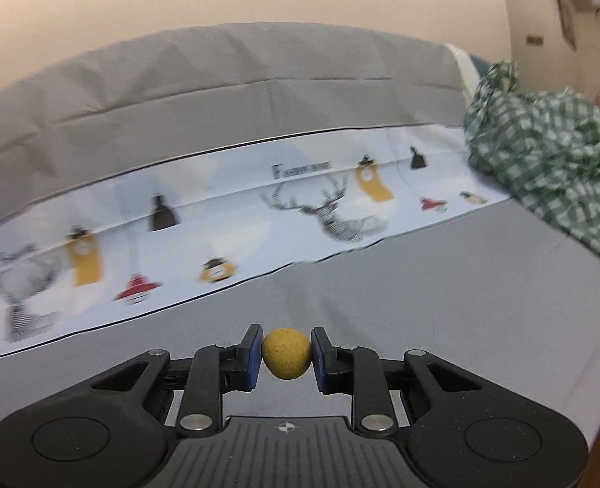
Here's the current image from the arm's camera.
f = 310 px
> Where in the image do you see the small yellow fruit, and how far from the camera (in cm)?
x=285, y=358, 12cm
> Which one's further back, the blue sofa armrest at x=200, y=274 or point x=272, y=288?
No blue sofa armrest visible.
